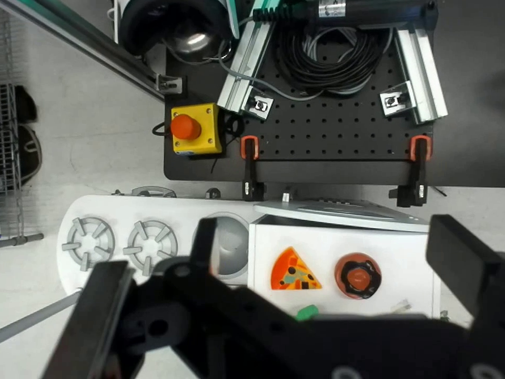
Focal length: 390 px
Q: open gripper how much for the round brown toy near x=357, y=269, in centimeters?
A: approx. 5.8cm
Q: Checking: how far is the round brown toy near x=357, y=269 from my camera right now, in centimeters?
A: approx. 50.1cm
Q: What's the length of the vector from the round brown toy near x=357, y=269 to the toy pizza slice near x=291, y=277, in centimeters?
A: approx. 8.9cm
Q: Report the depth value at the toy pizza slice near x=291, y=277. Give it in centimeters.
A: approx. 52.9cm
